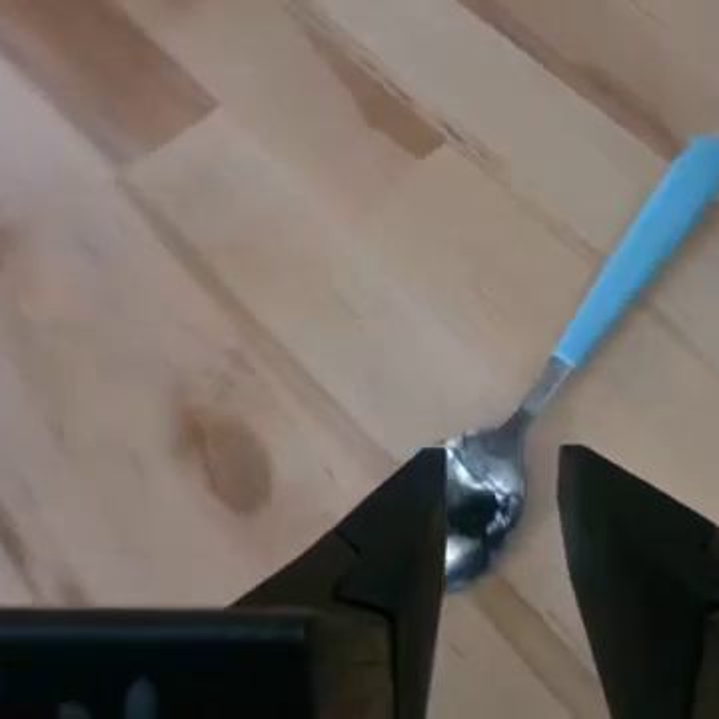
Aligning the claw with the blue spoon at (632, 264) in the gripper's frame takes 3.9 centimetres right and 2.1 centimetres up.
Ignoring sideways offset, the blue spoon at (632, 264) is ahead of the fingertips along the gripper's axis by 8.1 centimetres.
